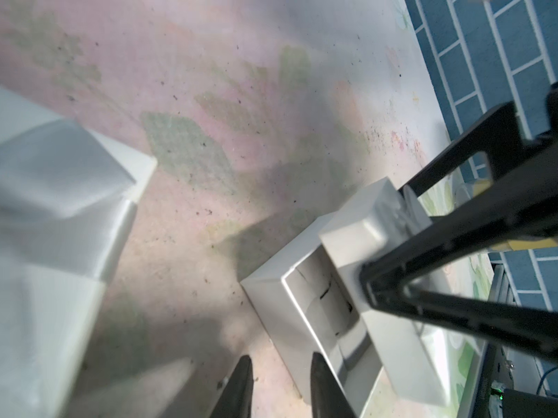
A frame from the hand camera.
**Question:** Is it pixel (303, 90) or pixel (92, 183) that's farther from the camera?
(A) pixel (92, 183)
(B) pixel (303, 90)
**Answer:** (B) pixel (303, 90)

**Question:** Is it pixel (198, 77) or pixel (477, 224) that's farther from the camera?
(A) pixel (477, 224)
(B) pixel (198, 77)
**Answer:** (B) pixel (198, 77)

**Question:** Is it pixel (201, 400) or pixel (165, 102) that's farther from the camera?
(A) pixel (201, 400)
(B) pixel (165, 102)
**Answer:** (B) pixel (165, 102)

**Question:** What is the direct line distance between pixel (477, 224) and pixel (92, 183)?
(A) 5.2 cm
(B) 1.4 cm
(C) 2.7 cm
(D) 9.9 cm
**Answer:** (D) 9.9 cm

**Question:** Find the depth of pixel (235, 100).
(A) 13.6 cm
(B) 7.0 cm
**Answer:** (A) 13.6 cm

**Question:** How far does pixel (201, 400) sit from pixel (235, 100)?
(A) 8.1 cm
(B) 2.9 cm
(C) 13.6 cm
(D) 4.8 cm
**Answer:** (C) 13.6 cm

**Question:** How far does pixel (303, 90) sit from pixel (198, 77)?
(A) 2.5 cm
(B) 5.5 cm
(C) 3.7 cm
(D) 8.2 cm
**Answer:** (D) 8.2 cm

